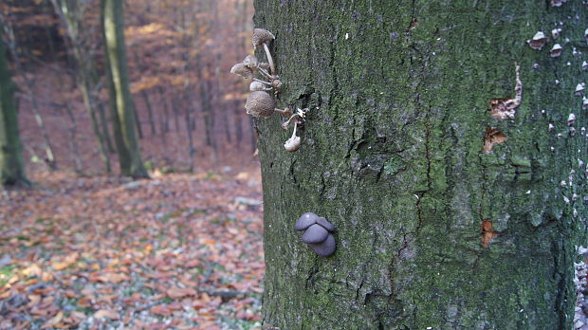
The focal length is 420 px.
**the depth at the small gray mushroom on trunk at (317, 233)?
Options: 50.5 cm | 82.2 cm**
50.5 cm

**Judging from the image, how far is the spot at (410, 247) from the small gray mushroom on trunk at (317, 233)?
Options: 7.6 cm | 5.4 cm | 10.8 cm**
10.8 cm

**What is the distance between the pale fungus on bark at (263, 86) and the spot at (315, 44), measured point to point?
Options: 8.6 cm | 4.8 cm | 2.6 cm**
8.6 cm

**what depth is the pale fungus on bark at (263, 86) at
Options: 206.8 cm | 53.5 cm | 406.8 cm | 105.1 cm**
53.5 cm

**Camera-to-spot at (389, 3) range?
Options: 196.5 cm | 45.1 cm | 94.1 cm | 410.4 cm**
45.1 cm

**The spot at (542, 23) and the spot at (315, 44): which is further from the camera?
Options: the spot at (315, 44) | the spot at (542, 23)**
the spot at (315, 44)

**Compute the depth of the spot at (410, 247) in camera coordinates.
Options: 47.7 cm | 88.1 cm | 162.5 cm**
47.7 cm

**What's the length of the vector from the spot at (389, 3) to the spot at (542, 23)?
Options: 15.1 cm | 32.3 cm**
15.1 cm

